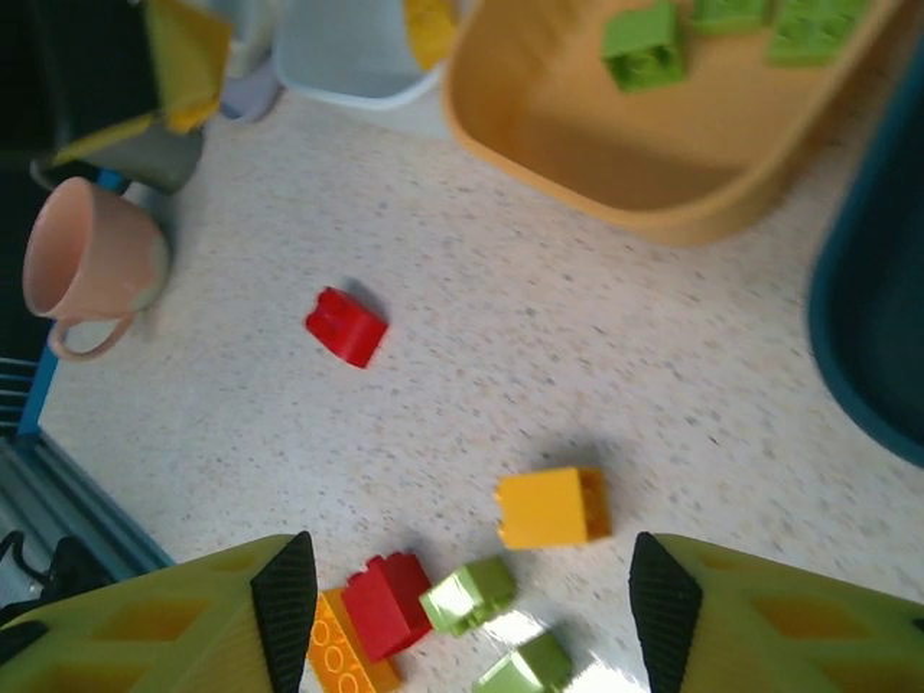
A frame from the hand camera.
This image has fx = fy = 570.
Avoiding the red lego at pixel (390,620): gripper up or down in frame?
up
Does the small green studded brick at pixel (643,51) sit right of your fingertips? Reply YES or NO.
YES
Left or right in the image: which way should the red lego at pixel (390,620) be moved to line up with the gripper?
right
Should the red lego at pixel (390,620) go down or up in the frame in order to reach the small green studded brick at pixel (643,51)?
up
